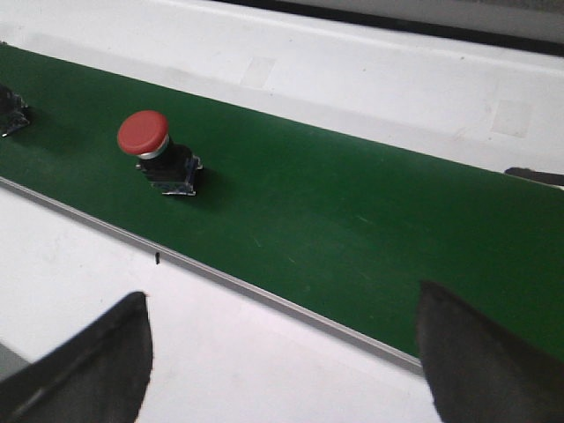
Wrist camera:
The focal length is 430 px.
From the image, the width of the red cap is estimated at 1.4 inches.
